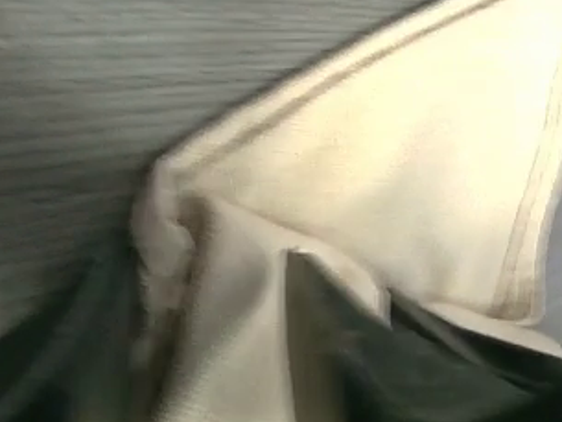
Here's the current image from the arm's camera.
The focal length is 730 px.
Query: What distance is point [266, 48] from the camera at? Report lengths in millimeters. Just the number.
Result: 152
Query: Point [244, 65] is how far from the camera? Report lengths in millimeters. Just the number.
Result: 150
Query: How much distance lies between point [378, 37] and point [35, 238], point to point? Report lengths in millimeters. Just the number.
Result: 95
